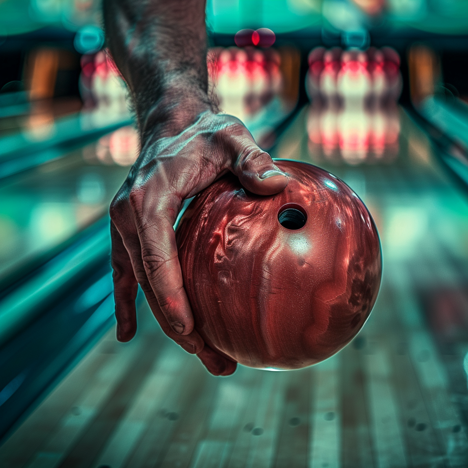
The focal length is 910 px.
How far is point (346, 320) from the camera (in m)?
0.968
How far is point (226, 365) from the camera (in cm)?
105.1
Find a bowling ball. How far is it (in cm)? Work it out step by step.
Position in the image: (279, 268)
Endpoints: (184, 285), (379, 250)
Apparent size = sqrt((379 - 184)**2 + (285 - 250)**2) = 198 px
Real size ~ 20.8 cm
Depth = focal length * real size / apparent size = 910 * 20.8 / 198 = 95.6 cm
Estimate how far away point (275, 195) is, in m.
0.960
